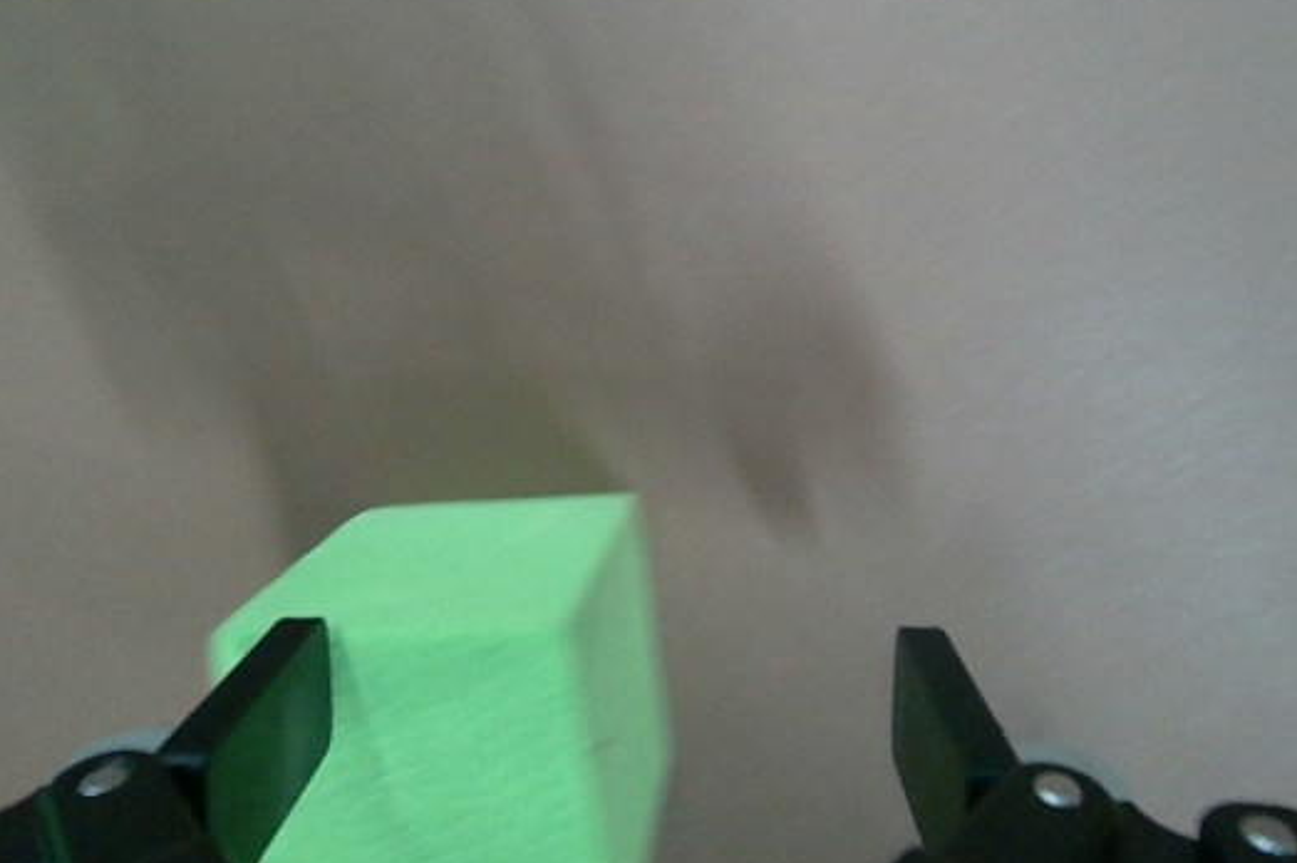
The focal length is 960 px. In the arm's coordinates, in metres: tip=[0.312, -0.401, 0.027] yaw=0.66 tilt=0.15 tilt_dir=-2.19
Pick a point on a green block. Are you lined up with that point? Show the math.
Green block: pixel (494, 765)
Going straight down, the gripper lands at: (614, 674)
Offset right in the image ≈ -0.015 m
Offset up in the image ≈ -0.005 m
Image right, in the arm's axes = (cos(yaw), sin(yaw)) = (cos(0.66), sin(0.66)) = (0.790, 0.613)
Image up, in the arm's axes = (-sin(yaw), cos(yaw)) = (-0.613, 0.790)
Move = offset right × image right + offset up × image up = -0.015 × (0.790, 0.613) + (-0.005) × (-0.613, 0.790) = (-0.009, -0.013) m
New position = tip + move = (0.312, -0.401) + (-0.009, -0.013) = (0.303, -0.414) m
Distance to move = √((-0.009)² + (-0.013)²) = 0.016 m
Lined up (within 0.02 m)? 0.016 < 0.02, so yes
